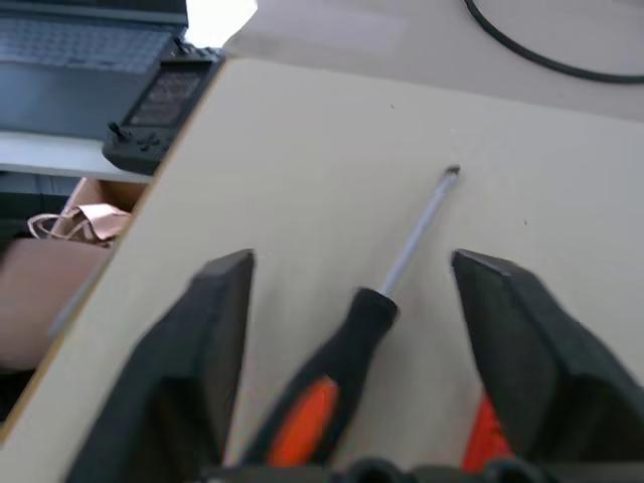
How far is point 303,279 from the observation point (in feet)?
0.491

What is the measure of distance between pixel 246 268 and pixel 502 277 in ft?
0.200

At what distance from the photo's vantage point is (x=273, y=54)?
24.5 centimetres

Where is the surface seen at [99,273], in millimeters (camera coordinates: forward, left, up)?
(155, 86, -11)

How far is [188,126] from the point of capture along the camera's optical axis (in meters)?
0.206

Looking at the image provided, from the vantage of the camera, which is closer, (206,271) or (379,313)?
(206,271)

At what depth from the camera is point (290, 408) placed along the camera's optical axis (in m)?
0.110

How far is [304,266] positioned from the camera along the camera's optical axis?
6.04 inches

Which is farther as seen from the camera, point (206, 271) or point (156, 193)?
point (156, 193)

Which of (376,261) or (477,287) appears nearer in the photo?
(477,287)

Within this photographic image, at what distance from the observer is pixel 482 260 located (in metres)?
0.093

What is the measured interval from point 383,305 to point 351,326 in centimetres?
1.2

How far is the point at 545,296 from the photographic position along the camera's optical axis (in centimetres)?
7.2

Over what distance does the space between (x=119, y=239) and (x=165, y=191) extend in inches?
1.14

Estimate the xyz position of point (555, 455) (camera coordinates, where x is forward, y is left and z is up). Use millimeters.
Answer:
(69, -42, -37)

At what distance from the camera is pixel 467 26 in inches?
11.17
